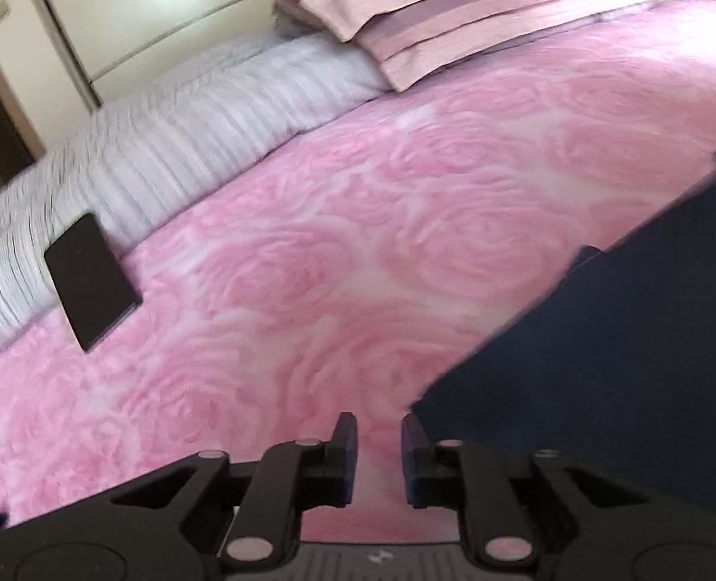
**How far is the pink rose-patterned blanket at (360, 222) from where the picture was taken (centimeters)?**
33.1 centimeters

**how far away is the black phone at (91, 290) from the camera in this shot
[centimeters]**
36.0 centimeters

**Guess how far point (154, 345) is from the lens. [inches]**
12.3 inches

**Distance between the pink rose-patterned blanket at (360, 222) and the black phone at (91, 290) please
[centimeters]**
25.7 centimeters

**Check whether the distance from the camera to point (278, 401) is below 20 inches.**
yes

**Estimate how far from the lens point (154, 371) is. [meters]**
0.289 meters

